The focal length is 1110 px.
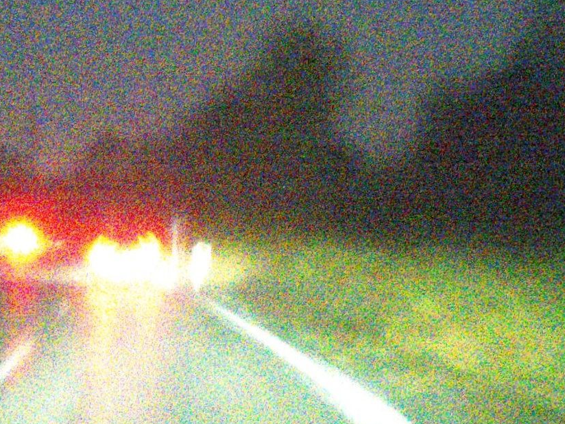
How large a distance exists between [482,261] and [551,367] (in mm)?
10169

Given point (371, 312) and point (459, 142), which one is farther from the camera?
point (459, 142)

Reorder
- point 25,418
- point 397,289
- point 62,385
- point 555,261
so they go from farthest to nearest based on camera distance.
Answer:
1. point 397,289
2. point 555,261
3. point 62,385
4. point 25,418

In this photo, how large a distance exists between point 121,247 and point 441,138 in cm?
964

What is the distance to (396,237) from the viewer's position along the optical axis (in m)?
34.0

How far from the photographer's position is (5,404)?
1012cm

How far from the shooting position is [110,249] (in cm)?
3228

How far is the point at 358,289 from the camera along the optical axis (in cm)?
3140

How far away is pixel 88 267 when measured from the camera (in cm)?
3193

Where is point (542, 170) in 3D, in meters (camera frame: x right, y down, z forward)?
(5.75, -0.88, 25.38)

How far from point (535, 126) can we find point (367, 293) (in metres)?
7.26

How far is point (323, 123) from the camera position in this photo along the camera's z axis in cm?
4764

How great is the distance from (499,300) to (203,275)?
77.6 ft

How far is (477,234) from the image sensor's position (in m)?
25.7

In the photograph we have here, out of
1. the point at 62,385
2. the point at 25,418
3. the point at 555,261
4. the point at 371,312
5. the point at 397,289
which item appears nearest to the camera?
the point at 25,418

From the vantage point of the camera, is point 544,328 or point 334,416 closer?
point 334,416

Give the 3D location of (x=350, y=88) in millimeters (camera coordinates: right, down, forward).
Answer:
(2926, -5092, 48884)

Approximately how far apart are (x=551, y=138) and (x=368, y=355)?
11523 millimetres

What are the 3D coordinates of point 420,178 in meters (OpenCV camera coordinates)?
(3.94, -0.90, 32.46)

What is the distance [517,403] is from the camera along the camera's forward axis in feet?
39.7

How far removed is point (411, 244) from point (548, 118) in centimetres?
698

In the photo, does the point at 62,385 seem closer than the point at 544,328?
Yes

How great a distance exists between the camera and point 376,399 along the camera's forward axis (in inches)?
407
